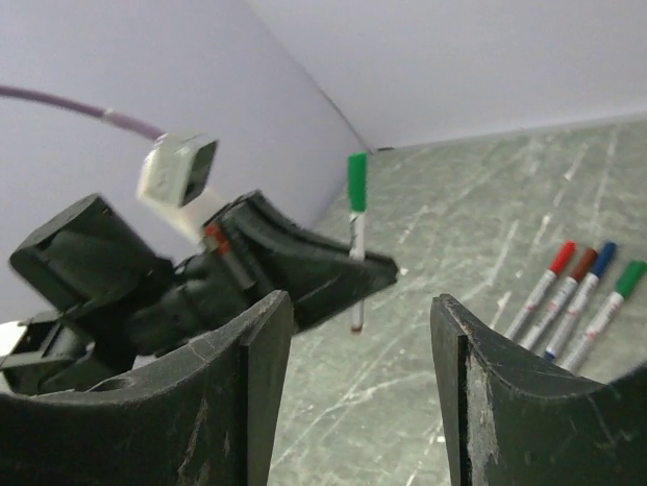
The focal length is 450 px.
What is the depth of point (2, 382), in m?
0.306
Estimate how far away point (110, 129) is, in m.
0.707
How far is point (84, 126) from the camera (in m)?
0.684
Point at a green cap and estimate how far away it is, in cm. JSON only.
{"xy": [636, 268], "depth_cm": 42.3}
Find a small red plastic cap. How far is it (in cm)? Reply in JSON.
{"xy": [563, 258], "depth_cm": 48.3}
